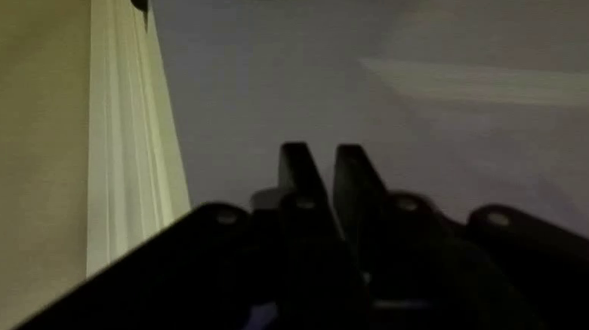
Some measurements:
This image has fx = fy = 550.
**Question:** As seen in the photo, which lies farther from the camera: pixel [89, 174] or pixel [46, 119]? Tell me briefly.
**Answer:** The more distant is pixel [46, 119].

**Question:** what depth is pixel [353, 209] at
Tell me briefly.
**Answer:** I'd say 15.1 centimetres.

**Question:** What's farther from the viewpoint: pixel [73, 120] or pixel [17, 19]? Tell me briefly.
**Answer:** Pixel [17, 19], it's more distant.

